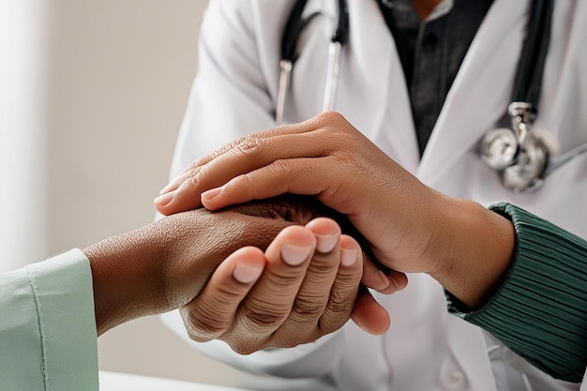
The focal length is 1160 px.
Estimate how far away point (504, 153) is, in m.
0.846
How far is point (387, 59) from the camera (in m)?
0.893
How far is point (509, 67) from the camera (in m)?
0.871
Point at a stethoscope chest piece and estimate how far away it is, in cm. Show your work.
Pixel: (517, 151)
Opposite edges: (511, 103), (521, 192)
Size in the image = √((521 − 511)² + (192 − 103)²) = 90 px
True size ≈ 6.5 cm
Depth = focal length × true size ÷ size in the image = 1160 × 6.5 ÷ 90 = 83.8 cm
